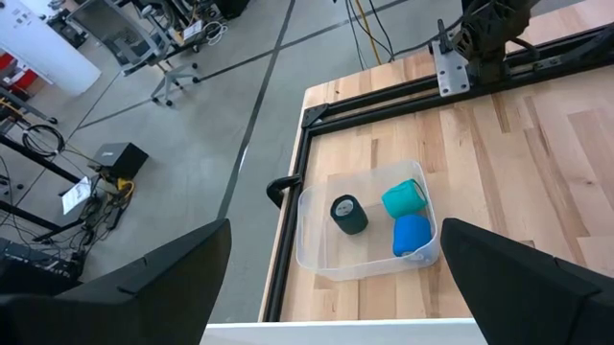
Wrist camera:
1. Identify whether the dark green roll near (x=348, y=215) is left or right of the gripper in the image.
Right.
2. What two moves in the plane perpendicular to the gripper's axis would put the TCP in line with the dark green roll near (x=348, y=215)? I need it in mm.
Right: 48 millimetres; down: 161 millimetres.
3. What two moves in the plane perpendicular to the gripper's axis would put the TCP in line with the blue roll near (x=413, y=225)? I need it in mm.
Right: 132 millimetres; down: 157 millimetres.
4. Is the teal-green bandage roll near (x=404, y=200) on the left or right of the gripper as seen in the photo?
Right.
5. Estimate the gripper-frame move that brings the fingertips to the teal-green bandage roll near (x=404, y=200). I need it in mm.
Right: 127 millimetres; down: 134 millimetres; forward: 318 millimetres.
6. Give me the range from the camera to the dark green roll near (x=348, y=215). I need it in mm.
Around 468 millimetres.
